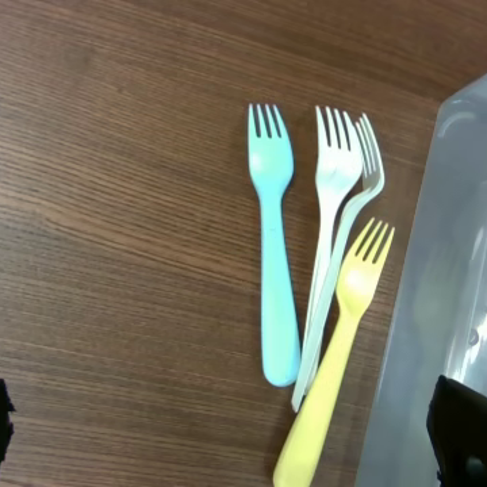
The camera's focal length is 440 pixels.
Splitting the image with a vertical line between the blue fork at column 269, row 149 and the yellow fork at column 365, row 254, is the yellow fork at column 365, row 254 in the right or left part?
right
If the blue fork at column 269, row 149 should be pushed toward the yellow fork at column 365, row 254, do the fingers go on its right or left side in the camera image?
left
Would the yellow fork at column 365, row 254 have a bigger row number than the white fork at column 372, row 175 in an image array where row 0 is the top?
yes
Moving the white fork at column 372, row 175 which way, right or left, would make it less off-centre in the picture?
left
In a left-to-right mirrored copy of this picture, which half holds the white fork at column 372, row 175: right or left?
left
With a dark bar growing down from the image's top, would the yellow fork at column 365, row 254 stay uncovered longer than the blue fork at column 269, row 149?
yes
